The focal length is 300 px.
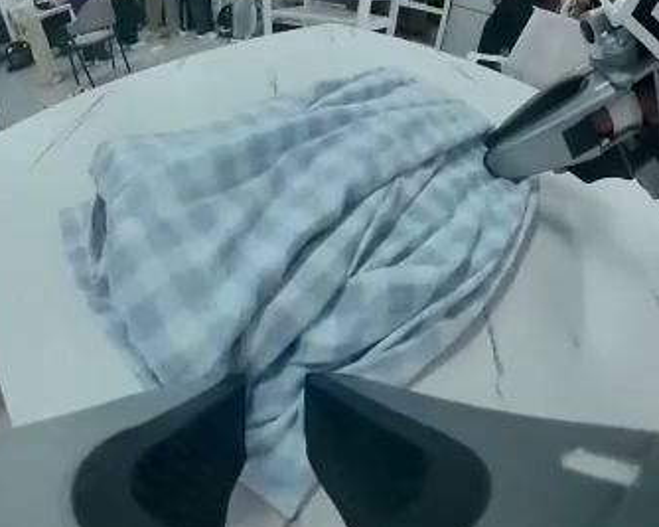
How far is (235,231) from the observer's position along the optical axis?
11.8cm

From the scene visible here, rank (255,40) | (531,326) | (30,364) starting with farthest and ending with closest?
(255,40)
(531,326)
(30,364)

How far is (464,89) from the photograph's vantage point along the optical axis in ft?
1.151

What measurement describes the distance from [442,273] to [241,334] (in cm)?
9.1

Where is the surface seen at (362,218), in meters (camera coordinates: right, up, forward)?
(0.015, 0.021, 0.137)

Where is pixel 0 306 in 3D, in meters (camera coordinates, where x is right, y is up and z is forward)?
(-0.181, -0.031, 0.106)

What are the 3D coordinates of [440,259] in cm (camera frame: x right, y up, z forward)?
(5.3, 0.1, 14.2)

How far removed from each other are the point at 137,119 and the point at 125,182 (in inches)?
7.15

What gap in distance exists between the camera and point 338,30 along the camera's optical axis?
0.497 m

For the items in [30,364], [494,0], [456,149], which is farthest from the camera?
[494,0]

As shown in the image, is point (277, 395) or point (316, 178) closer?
point (277, 395)

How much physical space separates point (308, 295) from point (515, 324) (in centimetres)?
11.3

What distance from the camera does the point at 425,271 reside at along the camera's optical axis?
134mm

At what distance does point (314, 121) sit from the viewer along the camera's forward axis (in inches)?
6.12

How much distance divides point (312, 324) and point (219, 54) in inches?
17.51

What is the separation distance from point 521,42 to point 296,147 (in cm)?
179.3

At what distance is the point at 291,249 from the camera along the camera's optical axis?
0.118 meters

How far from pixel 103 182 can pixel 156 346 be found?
9.1 centimetres

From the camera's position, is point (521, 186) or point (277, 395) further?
point (521, 186)

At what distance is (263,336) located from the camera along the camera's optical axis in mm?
105

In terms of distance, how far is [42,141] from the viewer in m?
0.198

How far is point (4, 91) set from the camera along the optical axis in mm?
1840

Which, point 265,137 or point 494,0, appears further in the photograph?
point 494,0
